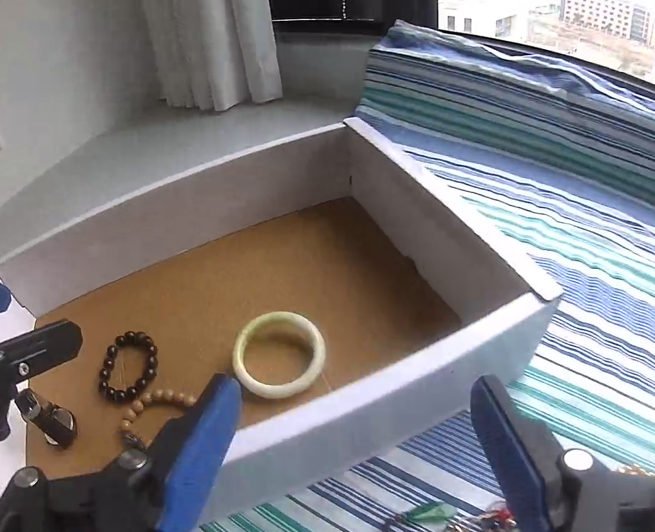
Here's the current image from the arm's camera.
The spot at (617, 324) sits 0.317 metres from the camera.
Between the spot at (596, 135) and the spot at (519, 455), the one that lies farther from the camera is the spot at (596, 135).
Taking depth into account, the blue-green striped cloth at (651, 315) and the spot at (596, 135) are 0.290 metres apart.
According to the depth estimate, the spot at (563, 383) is 0.287 metres from the camera.
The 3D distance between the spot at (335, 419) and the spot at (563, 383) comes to 0.216 metres.
